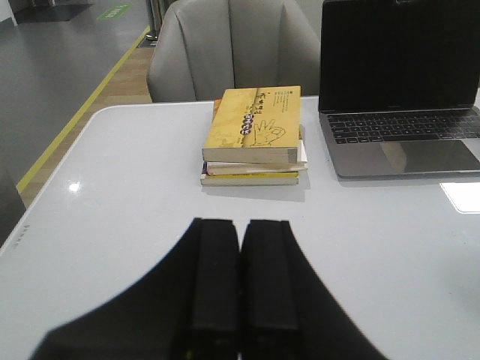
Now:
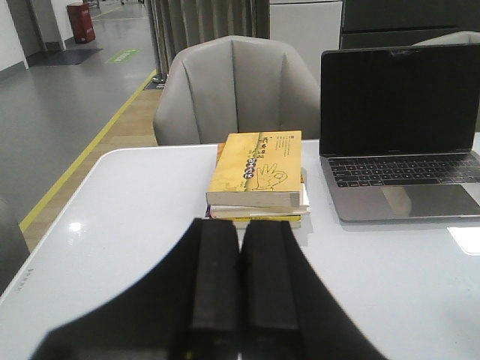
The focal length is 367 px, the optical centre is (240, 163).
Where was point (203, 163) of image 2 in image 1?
[199, 121]
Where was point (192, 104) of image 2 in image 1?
[187, 60]
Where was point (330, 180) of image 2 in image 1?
[328, 137]
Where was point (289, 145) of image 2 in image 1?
[287, 100]
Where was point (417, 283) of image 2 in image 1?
[413, 237]
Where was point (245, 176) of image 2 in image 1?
[242, 132]
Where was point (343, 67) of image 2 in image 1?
[345, 17]
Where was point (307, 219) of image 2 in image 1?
[304, 175]
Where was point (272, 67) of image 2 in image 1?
[270, 20]
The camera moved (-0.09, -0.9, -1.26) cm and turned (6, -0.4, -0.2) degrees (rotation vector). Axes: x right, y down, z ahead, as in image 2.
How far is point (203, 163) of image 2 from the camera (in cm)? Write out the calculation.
Match in image 1: (199, 121)
Lens distortion: small
Without the rotation = (199, 121) rotated by (-6, 0.4, 0.2) degrees = (202, 159)
Shift in y = 159 - 163 = -4 px, too small to triangulate
Depth ≈ 76.8 cm
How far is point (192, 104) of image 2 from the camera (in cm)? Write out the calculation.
Match in image 1: (187, 60)
Lens distortion: small
Without the rotation = (187, 60) rotated by (-6, 0.4, 0.2) degrees = (191, 100)
Shift in y = 100 - 104 = -4 px, too small to triangulate
Depth ≈ 105.4 cm
